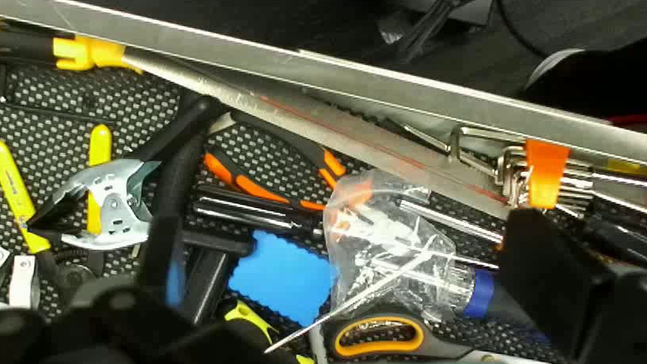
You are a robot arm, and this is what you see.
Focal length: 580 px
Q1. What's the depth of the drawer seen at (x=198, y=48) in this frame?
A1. 361 mm

